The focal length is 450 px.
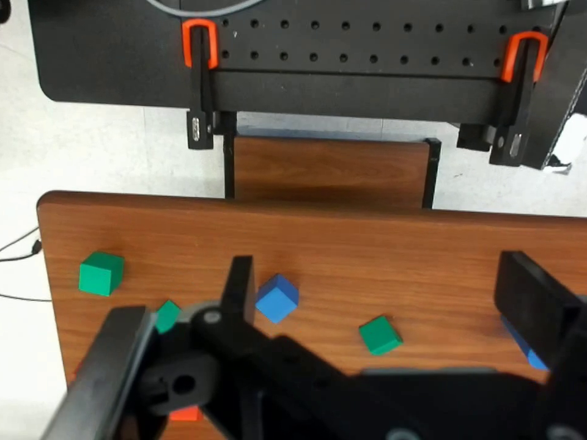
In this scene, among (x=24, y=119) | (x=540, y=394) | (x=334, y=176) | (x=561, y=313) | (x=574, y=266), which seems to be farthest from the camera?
(x=24, y=119)

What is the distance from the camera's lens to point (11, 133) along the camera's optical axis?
125.7 cm

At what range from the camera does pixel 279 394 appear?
8.7 centimetres

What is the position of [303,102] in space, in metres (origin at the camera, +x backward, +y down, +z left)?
(-0.410, -0.108, -0.009)

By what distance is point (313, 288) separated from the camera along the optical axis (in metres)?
0.444

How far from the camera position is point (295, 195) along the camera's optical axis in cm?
112.4

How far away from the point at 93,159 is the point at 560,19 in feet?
3.872

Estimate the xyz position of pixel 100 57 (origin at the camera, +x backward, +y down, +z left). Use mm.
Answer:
(-418, -150, 177)

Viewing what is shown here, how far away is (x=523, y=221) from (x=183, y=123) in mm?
961

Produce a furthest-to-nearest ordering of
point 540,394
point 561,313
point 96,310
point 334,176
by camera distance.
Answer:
point 334,176 → point 96,310 → point 561,313 → point 540,394

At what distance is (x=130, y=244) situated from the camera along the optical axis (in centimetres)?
44.6

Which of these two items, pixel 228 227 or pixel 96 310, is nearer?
pixel 228 227

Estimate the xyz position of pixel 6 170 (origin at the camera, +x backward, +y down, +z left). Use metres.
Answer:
(-1.296, -0.140, 0.816)

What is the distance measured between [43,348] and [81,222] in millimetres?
1301

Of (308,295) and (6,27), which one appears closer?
(308,295)

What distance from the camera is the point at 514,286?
0.151 meters

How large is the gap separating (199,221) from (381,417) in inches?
14.66

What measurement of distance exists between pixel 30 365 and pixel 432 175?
1442 mm

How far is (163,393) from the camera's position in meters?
0.109

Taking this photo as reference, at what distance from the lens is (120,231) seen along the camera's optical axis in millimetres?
442

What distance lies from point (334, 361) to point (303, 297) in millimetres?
83

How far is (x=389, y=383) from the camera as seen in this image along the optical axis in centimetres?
9.3
